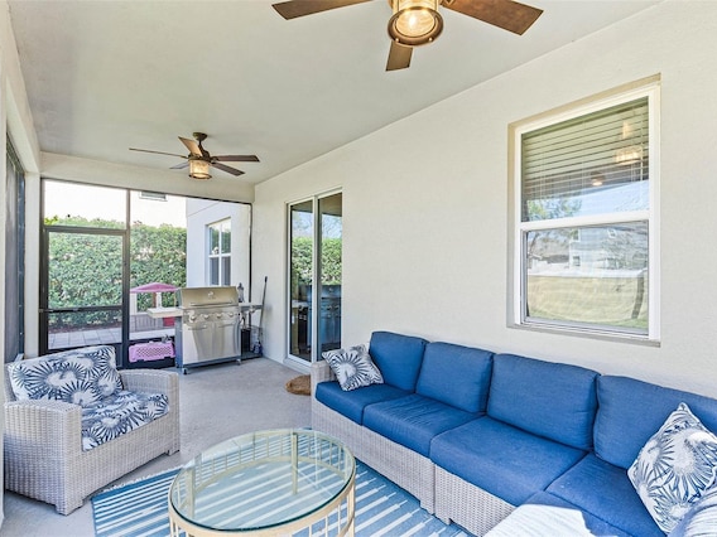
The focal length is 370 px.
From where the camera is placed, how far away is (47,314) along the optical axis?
4.76 m

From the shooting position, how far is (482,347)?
2886 mm

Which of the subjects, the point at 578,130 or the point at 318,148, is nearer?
the point at 578,130

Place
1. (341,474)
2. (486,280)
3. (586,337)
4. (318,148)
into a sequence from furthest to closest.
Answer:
(318,148) → (486,280) → (586,337) → (341,474)

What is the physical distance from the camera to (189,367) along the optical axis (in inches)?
213

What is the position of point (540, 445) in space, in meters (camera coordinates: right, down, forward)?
(1.01, 0.98, 2.02)

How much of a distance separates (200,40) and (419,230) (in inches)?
86.3

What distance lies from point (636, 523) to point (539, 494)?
35cm

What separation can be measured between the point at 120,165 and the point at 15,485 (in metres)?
4.28

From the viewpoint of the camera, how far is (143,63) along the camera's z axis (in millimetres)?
2715

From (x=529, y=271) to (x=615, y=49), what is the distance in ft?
4.83

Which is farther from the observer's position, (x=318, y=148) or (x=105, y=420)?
(x=318, y=148)

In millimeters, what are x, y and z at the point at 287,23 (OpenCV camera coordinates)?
(-421, -1462, 2236)

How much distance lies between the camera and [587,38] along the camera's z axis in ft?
7.55

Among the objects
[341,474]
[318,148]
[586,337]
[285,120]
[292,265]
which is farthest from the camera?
[292,265]

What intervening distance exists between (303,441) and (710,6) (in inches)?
127

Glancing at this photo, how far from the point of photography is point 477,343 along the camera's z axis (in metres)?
2.92

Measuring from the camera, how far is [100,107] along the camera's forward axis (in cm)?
349

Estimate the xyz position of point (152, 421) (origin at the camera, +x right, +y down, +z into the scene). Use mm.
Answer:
(-1497, 1117, 2762)

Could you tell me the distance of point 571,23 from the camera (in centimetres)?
218

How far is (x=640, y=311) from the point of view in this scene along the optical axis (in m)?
2.18

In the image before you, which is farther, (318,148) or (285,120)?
(318,148)

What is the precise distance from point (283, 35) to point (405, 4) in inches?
45.0
